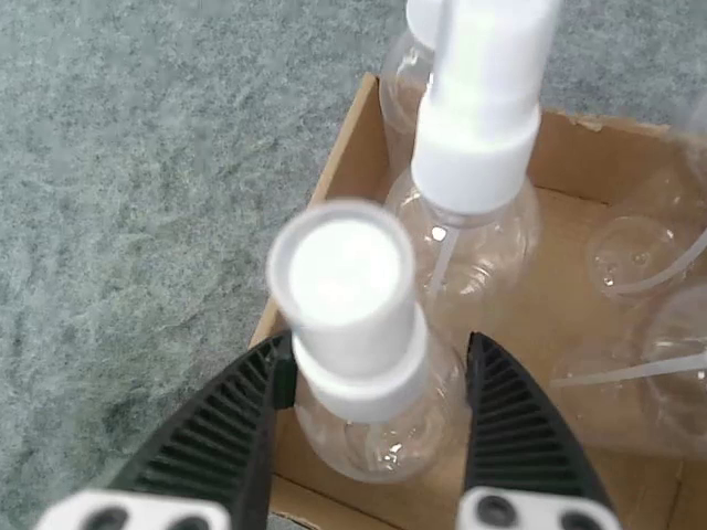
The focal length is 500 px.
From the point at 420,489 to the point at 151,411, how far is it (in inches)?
4.87

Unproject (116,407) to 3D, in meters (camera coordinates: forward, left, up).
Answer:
(0.229, 0.113, -0.065)

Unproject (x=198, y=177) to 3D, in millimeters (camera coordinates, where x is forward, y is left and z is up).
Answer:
(265, 88, 47)

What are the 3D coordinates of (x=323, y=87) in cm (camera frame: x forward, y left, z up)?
(27.1, 2.2, 9.7)

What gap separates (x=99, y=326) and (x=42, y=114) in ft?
0.48

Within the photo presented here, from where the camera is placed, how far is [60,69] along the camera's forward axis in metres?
0.31

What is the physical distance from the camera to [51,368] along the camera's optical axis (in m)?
0.24

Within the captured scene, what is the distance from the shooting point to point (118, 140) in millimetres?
282

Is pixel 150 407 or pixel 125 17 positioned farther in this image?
pixel 125 17

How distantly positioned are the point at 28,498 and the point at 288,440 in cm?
11.8

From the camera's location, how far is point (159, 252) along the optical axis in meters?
0.25

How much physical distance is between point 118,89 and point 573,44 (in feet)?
0.84

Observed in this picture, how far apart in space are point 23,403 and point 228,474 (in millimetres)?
205

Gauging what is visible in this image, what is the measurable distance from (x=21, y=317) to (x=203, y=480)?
0.22 meters

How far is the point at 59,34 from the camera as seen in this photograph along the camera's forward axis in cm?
32.0

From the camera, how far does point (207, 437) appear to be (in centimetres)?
9.4

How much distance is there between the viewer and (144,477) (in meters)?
0.08

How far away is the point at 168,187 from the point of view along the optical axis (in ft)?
0.87

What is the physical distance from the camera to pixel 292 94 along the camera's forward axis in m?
0.27
